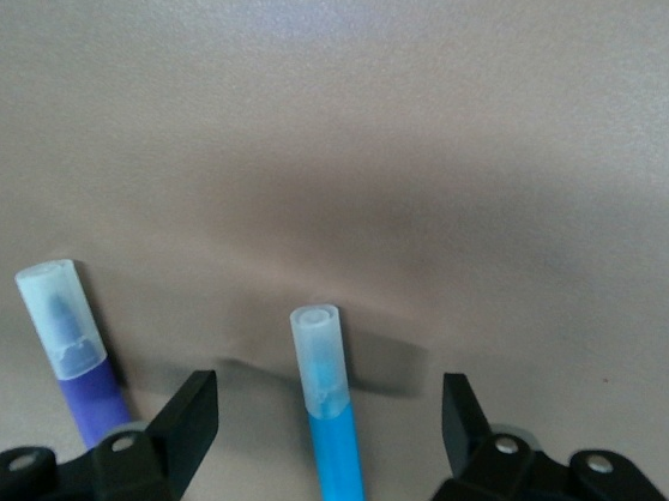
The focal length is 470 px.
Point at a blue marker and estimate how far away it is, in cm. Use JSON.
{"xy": [315, 325], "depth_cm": 14.8}
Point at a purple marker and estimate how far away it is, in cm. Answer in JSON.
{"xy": [48, 285], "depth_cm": 14.1}
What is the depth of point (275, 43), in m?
0.129
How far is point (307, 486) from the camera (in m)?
0.177
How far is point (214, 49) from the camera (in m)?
0.129
